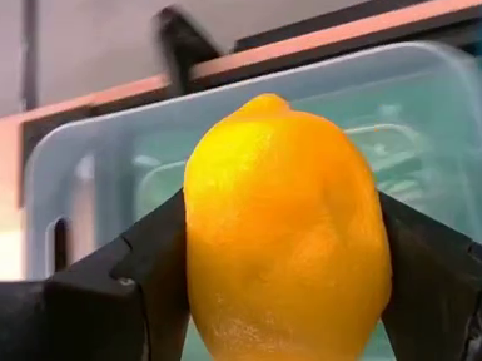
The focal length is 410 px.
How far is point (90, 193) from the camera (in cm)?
28.5
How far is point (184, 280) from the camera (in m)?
0.088
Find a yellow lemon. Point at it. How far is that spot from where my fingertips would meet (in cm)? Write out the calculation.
Where the fingertips would meet: pixel (275, 212), depth ≈ 11.0 cm
Yellow lemon: pixel (288, 250), depth ≈ 7.9 cm
Ahead = object depth - fingertip depth = 7.9 - 11.0 = -3.1 cm
Right of the fingertips ≈ 0.0 cm
Down from the fingertips ≈ 0.2 cm
Total distance = √(ahead² + right² + down²) = √((-3.1)² + 0.0² + 0.2²) = 3.1 cm
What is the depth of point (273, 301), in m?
0.079
